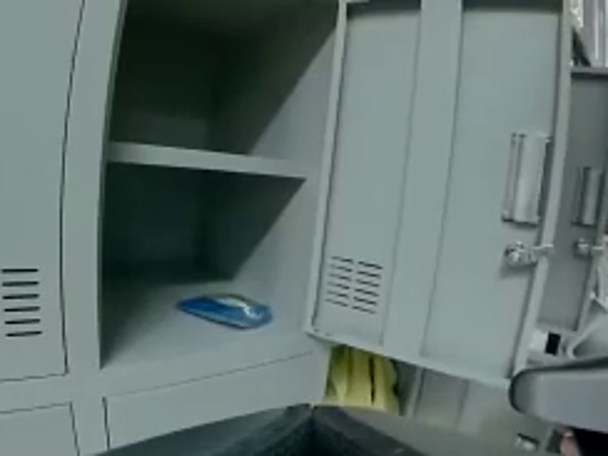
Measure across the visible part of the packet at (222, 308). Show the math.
Physical size: about 12.5 cm
Edge pixels: (184, 297), (271, 322)
Size in the image = sqrt((271 - 184)^2 + (322 - 297)^2) = 91 px
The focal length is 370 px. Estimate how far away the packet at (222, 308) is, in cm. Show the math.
Depth = focal length * physical size / size in the image = 370 * 12.5 / 91 = 50.8 cm
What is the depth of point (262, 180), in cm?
59.6
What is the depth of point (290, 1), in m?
0.483
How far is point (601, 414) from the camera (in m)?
0.152
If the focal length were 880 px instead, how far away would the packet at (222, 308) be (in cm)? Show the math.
Depth = focal length * physical size / size in the image = 880 * 12.5 / 91 = 120.9 cm
